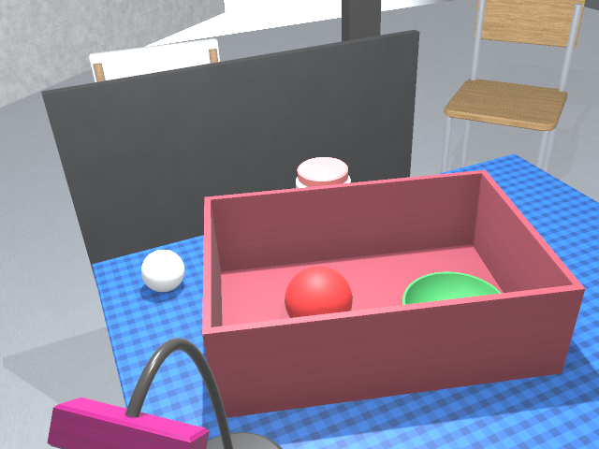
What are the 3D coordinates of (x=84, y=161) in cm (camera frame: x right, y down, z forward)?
(-41.4, -12.2, 115.8)

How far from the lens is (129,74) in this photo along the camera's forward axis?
2004 millimetres

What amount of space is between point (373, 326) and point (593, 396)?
0.257 metres

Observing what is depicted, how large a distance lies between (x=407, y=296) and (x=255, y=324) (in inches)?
9.23

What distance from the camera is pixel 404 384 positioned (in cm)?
63.6

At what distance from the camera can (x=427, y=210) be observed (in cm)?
82.5

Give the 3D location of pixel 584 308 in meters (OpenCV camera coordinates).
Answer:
(0.358, 0.105, 0.747)

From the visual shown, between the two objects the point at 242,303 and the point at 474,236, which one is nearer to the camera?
the point at 242,303

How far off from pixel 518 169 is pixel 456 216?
0.954 feet

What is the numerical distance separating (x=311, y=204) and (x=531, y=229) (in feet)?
0.907

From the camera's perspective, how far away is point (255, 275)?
0.827 meters

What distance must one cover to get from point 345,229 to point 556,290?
30.7 centimetres

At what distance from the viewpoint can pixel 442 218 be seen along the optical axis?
2.743 ft

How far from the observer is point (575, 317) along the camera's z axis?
614 millimetres

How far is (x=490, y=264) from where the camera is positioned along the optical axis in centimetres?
80.5

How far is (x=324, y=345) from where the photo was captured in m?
0.591

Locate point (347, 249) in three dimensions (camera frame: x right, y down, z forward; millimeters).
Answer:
(68, 35, 844)

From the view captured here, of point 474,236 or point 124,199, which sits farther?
point 124,199

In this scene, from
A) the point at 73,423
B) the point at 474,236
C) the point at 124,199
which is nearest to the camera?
the point at 73,423

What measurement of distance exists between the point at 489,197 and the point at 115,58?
1.538 m

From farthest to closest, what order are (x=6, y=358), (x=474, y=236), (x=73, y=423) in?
1. (x=6, y=358)
2. (x=474, y=236)
3. (x=73, y=423)

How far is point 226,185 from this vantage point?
4.301 feet

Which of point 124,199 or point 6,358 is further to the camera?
point 6,358
